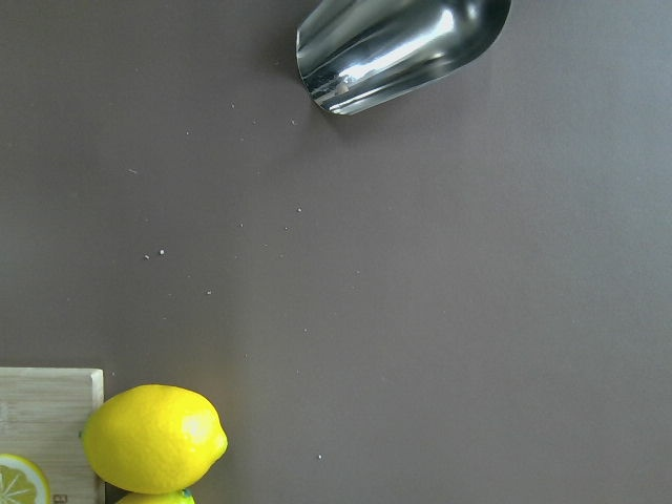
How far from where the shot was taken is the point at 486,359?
363 mm

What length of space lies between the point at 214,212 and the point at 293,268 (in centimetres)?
7.0

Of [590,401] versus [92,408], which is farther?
[590,401]

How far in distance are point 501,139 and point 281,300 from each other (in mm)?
200

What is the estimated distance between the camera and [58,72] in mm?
343

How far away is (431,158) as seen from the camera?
356mm

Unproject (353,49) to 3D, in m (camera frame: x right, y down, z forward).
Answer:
(0.011, -0.136, 0.328)

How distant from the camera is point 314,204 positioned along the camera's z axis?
13.92 inches

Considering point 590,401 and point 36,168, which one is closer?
point 36,168

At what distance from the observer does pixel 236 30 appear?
0.347 meters

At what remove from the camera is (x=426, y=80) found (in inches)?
12.68

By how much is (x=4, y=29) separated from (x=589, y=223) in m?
0.445

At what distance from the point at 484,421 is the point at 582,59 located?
0.279 metres

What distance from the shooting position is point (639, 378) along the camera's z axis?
0.368 meters

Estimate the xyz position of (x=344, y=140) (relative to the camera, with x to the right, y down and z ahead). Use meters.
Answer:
(0.006, -0.080, 0.353)

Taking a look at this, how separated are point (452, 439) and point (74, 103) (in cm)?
36.8

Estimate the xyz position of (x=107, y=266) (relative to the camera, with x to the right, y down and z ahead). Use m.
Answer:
(-0.165, 0.011, 0.349)

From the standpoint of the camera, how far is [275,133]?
351mm

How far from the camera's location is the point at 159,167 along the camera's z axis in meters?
0.348

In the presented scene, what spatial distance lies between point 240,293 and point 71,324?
0.123m
